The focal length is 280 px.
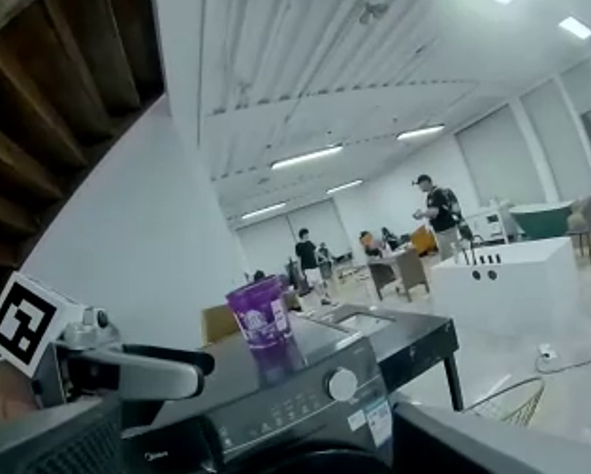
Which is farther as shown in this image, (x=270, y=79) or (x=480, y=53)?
(x=480, y=53)

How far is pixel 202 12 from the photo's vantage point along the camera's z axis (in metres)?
1.197

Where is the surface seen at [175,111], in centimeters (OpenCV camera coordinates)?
(-84.6, -93.8, 191.1)

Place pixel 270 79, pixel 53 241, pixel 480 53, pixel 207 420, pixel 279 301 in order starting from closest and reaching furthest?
pixel 207 420 < pixel 279 301 < pixel 53 241 < pixel 270 79 < pixel 480 53

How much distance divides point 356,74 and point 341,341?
9.870 feet

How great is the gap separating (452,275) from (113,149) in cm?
342.5

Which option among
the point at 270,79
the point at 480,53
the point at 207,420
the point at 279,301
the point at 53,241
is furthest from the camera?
the point at 480,53

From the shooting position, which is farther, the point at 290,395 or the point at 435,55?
the point at 435,55

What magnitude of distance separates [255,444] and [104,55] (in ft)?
5.733

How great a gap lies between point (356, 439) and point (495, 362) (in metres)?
2.219

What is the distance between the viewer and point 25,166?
1.044 metres

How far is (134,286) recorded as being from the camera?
1607 millimetres

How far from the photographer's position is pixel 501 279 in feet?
8.040

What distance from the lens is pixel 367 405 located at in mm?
528

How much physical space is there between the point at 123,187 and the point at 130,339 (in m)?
1.008

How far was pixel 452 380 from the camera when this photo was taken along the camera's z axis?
44.15 inches

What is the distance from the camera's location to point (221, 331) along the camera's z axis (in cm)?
127.2

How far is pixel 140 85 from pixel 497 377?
3286mm

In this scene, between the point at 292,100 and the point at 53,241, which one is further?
the point at 292,100

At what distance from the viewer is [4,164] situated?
2.912ft

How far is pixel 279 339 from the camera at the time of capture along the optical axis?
0.726m

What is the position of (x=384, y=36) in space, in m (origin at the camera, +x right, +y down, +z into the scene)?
(0.829, -1.789, 2.307)

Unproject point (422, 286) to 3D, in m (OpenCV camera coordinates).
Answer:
(1.971, 0.732, 4.243)
